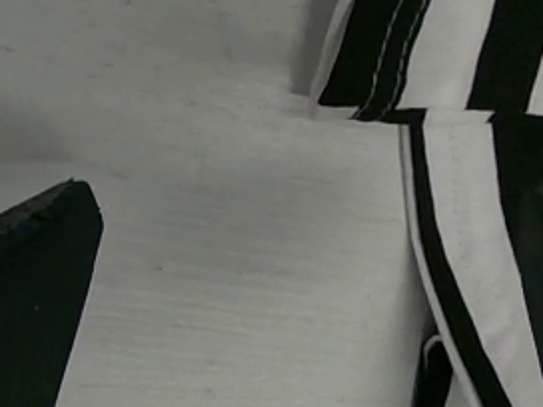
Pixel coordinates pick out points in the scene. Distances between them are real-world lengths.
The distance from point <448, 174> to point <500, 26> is 40 mm.
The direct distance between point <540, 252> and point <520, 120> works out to 67 mm.
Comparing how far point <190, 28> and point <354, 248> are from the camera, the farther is point <354, 248>.
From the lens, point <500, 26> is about 172 mm away.
